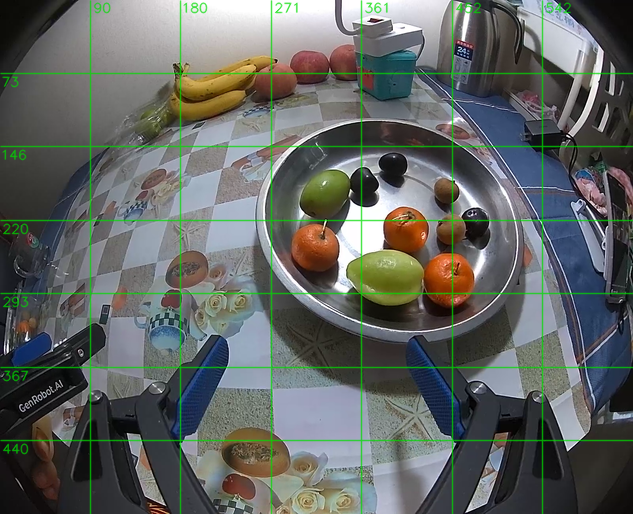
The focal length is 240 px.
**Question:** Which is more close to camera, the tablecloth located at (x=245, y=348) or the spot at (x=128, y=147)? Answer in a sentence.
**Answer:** The tablecloth located at (x=245, y=348) is the nearer one.

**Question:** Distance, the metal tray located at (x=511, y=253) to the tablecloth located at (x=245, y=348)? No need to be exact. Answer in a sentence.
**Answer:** My estimate is 232mm.

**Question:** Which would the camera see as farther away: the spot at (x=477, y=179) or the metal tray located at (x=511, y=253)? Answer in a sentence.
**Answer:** That's the spot at (x=477, y=179).

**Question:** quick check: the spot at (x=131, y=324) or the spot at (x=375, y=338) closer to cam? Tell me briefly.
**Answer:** Closer: the spot at (x=375, y=338)

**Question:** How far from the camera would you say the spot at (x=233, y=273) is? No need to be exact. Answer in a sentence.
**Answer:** It's 209mm away.

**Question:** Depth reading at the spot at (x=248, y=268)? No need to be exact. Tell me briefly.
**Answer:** 208mm, roughly.

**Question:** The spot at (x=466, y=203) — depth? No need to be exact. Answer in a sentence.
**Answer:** That's 207mm.

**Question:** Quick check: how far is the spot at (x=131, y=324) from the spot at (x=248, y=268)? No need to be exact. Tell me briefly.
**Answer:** Roughly 147mm.

